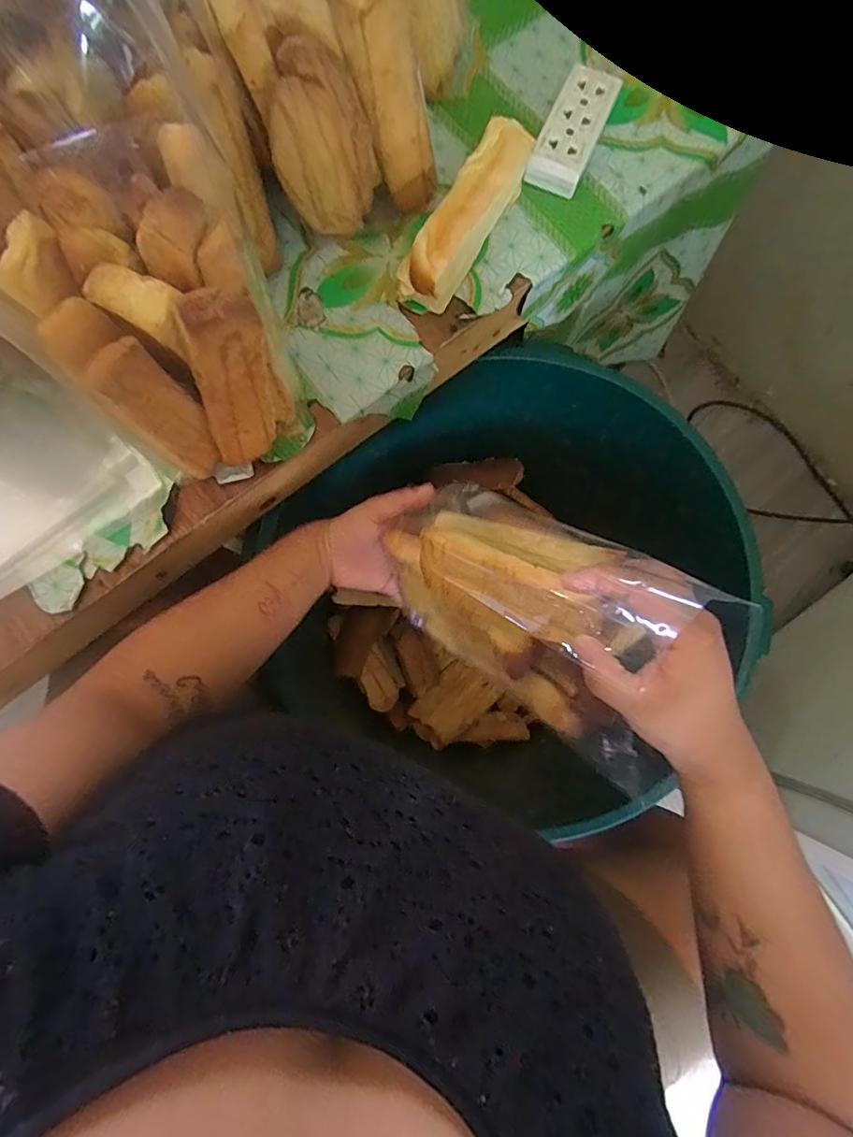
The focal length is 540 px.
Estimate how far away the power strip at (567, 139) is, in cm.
43.7
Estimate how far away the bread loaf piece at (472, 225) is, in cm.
41.3
